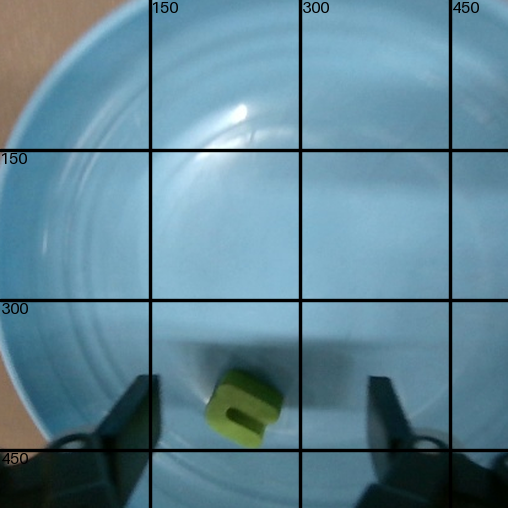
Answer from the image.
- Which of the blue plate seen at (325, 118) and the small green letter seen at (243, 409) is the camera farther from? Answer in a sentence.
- The small green letter sits farther back.
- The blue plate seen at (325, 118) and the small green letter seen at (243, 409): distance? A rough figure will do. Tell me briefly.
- Roughly 10 cm.
